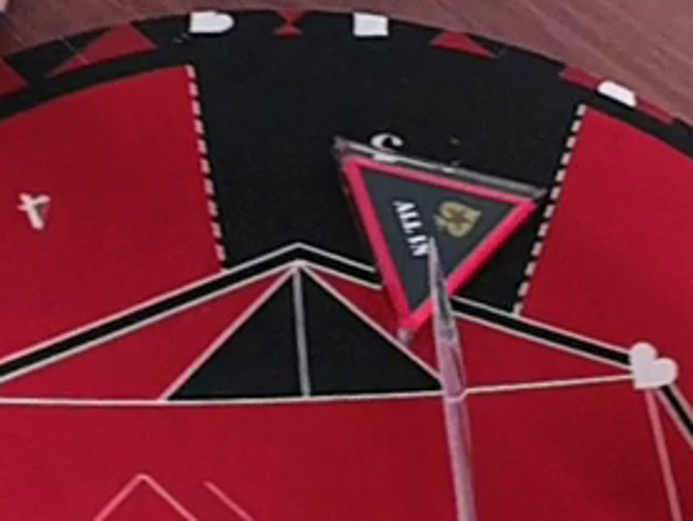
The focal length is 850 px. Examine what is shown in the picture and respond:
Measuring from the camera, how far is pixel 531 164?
0.28 metres

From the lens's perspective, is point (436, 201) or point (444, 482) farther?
point (436, 201)

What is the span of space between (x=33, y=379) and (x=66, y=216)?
52 millimetres

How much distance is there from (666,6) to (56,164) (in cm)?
24.7

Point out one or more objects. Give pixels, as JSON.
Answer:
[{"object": "edge-on card", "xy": [461, 419]}]

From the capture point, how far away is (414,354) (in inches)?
9.69

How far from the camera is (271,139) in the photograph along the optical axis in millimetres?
274

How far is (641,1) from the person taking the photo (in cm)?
32.4

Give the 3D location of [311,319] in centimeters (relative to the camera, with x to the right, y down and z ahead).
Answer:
(-1.0, 1.7, 24.8)

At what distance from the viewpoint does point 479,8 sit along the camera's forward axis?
311 millimetres

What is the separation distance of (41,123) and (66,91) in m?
0.01

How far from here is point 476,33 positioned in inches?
12.04

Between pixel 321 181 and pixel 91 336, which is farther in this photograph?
pixel 321 181

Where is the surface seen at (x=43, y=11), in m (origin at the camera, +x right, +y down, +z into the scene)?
(-0.113, -0.088, 0.291)

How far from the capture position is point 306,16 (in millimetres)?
297

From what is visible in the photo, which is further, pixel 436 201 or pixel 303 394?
pixel 436 201

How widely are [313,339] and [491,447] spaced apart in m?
0.06

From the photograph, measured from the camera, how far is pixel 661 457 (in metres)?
0.24
